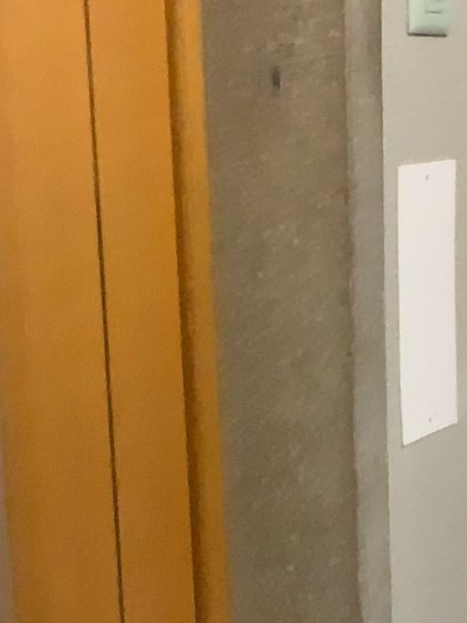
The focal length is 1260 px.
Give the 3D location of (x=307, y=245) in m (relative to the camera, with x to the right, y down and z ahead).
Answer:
(0.08, -0.07, 1.36)

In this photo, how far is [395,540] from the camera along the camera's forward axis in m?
1.55

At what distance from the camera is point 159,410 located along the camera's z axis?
1.41 metres

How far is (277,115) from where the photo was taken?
134 centimetres

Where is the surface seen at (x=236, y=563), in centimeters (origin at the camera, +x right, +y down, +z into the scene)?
(0, 29, 145)

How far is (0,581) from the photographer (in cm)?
123

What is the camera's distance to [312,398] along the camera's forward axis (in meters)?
1.38

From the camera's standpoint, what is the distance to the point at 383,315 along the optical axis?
1391mm

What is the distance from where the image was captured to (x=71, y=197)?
1281 millimetres

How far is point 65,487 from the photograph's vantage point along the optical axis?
131 cm

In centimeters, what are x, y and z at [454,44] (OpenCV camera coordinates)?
(26, -32, 154)

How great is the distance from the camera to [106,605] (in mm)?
1358
